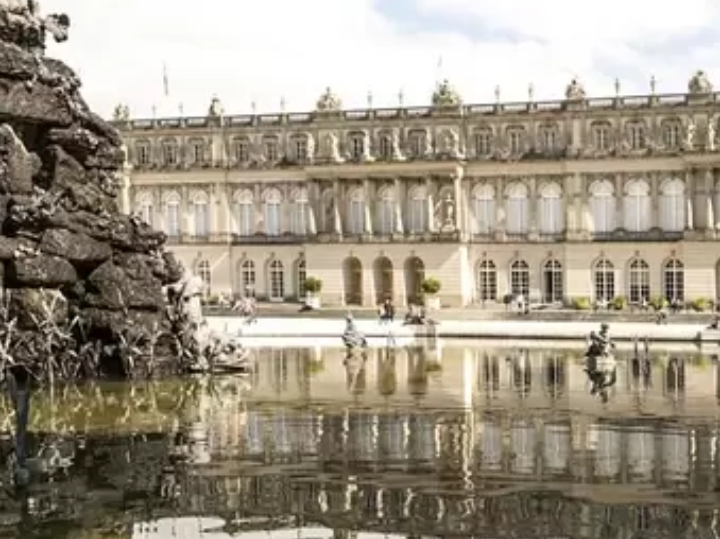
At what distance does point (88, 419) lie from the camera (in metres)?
13.1

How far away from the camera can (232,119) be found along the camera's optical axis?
72352 mm

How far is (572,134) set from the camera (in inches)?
2490

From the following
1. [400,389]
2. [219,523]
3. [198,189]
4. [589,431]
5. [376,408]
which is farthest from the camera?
[198,189]

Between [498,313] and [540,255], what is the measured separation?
1141cm

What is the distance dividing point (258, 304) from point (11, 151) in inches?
1847

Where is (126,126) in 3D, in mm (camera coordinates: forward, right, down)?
(75668, -15412, -9561)

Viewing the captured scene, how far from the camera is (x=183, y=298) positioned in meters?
20.9

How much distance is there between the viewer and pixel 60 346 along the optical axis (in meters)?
18.6

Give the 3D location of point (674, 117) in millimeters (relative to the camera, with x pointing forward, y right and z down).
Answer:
(60616, 17920, -8630)

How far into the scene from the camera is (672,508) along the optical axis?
7542mm

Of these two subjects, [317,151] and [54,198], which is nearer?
[54,198]

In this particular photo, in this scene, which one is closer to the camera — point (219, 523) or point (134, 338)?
point (219, 523)

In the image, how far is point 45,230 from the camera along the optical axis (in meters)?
19.5

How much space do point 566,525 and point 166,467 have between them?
3.85 meters

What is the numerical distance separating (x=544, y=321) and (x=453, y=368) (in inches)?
1090

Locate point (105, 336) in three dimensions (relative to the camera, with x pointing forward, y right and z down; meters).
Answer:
(19.43, -4.35, 1.18)

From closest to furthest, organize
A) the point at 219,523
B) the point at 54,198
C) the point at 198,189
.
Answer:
1. the point at 219,523
2. the point at 54,198
3. the point at 198,189

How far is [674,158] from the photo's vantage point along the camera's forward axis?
60.6 m

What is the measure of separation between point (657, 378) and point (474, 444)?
29.1 ft

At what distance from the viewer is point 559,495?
8.09 meters

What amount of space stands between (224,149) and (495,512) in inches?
2623

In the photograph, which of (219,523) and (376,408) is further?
(376,408)
